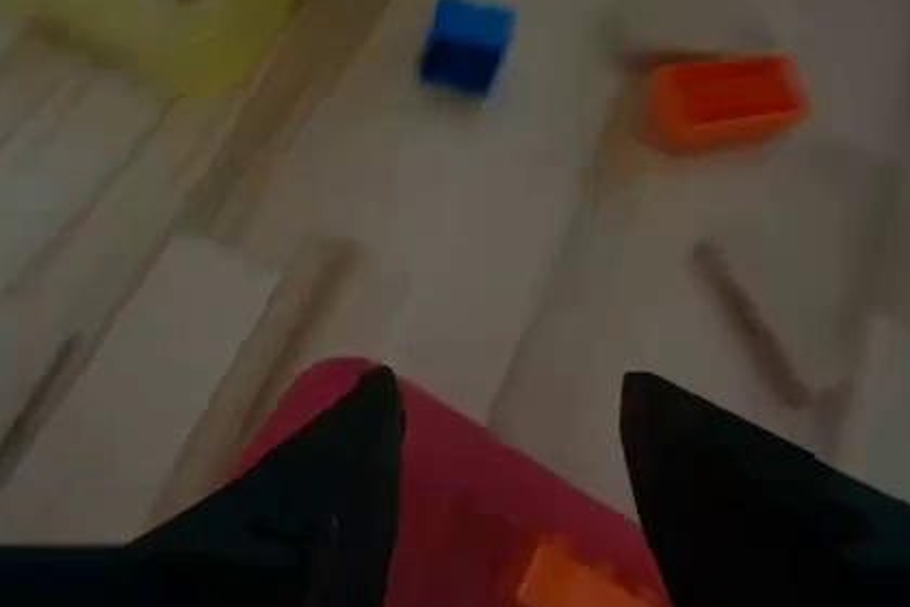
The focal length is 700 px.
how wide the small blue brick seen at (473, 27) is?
Roughly 3.0 cm.
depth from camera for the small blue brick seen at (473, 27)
Roughly 27.5 cm.
